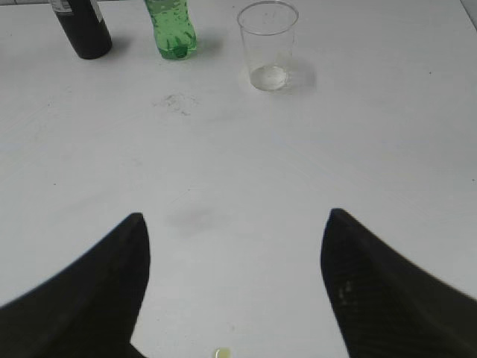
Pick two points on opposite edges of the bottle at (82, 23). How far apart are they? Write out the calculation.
Physical size ≈ 5.8 cm
Opposite edges: (65, 33), (101, 14)
Apparent size = √((101 − 65)² + (33 − 14)²) = 41 px
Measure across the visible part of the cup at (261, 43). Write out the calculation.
Physical size ≈ 6.1 cm
Opposite edges: (242, 40), (291, 48)
Apparent size = √((291 − 242)² + (48 − 40)²) = 50 px
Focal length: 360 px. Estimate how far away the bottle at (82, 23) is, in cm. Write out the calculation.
Depth = focal length × physical size ÷ apparent size = 360 × 5.8 ÷ 41 = 50.9 cm
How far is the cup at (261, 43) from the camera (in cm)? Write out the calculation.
Depth = focal length × physical size ÷ apparent size = 360 × 6.1 ÷ 50 = 43.9 cm
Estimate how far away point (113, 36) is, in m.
0.600
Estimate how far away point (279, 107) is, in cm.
47.0
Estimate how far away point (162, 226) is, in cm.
37.8
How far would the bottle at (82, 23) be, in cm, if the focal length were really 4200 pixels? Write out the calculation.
Depth = focal length × physical size ÷ apparent size = 4200 × 5.8 ÷ 41 = 594.1 cm
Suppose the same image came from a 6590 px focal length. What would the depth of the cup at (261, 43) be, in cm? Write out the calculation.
Depth = focal length × physical size ÷ apparent size = 6590 × 6.1 ÷ 50 = 804.0 cm
